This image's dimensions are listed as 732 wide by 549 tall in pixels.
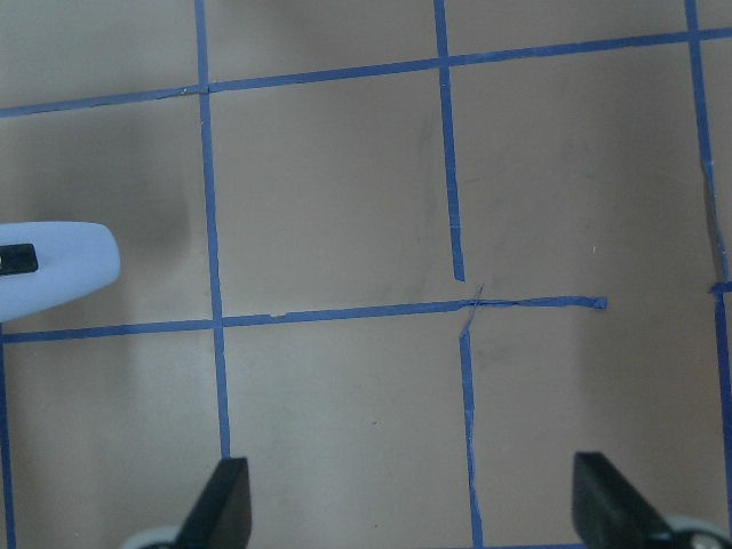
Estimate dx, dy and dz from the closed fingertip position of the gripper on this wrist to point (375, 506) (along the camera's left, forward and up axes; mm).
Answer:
(4, 364, -170)

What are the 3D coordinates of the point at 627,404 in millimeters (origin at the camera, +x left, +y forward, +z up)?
(-248, 505, -122)

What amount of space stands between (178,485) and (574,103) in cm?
54.8

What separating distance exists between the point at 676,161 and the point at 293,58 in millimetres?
386

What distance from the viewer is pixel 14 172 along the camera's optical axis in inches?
22.08

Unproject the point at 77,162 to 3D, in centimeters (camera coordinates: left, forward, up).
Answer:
(30.4, 55.5, 11.9)

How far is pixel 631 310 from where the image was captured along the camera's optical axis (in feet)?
1.658

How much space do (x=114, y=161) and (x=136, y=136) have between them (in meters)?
0.035

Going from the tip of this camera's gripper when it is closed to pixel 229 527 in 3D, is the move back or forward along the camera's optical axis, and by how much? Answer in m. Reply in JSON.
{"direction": "back", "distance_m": 0.035}

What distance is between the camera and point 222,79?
54.2 centimetres

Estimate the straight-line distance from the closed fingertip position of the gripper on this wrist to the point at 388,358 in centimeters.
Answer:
36.5

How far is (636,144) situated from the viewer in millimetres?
506

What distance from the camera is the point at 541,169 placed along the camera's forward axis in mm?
513

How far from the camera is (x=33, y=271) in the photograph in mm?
375

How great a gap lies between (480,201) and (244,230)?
0.780 ft

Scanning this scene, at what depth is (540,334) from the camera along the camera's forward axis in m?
0.512

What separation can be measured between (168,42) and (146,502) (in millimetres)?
475

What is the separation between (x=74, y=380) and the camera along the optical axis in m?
0.553

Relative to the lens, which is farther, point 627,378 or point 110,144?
point 110,144

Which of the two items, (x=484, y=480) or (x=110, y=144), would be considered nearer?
(x=484, y=480)

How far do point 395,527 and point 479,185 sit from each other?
34.6 centimetres

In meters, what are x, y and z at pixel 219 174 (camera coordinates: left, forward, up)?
(0.151, 0.541, 0.104)

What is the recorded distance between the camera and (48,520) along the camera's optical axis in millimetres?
554

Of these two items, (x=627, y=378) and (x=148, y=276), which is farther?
(x=148, y=276)

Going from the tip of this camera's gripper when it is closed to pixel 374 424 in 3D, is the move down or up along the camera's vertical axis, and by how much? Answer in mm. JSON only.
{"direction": "down", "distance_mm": 89}
